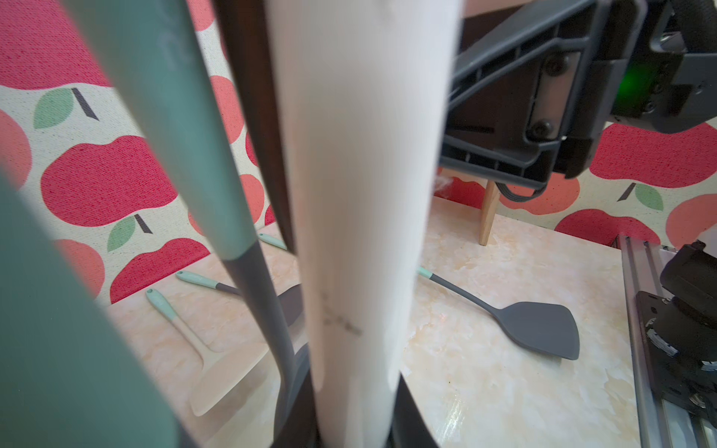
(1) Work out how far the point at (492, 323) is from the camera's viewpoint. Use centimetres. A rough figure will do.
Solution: Approx. 40 cm
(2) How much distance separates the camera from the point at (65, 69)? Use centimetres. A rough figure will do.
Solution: Approx. 36 cm
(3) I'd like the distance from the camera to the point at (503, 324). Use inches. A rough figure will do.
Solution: Approx. 15 in
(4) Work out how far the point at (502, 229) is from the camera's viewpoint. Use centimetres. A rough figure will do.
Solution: Approx. 61 cm
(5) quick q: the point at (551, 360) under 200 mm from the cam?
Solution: No
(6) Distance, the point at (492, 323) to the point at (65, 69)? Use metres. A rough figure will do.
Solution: Approx. 0.73 m
